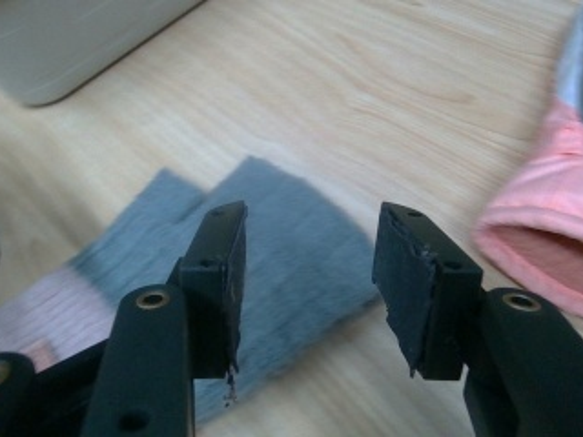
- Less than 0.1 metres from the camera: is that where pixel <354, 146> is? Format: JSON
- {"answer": false}
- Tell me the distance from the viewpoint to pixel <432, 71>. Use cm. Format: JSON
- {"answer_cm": 24.2}
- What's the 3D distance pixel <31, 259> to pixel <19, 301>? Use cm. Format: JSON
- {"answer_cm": 6.0}
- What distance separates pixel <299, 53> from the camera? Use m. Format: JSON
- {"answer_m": 0.261}
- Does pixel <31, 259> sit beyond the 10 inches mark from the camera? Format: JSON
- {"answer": false}
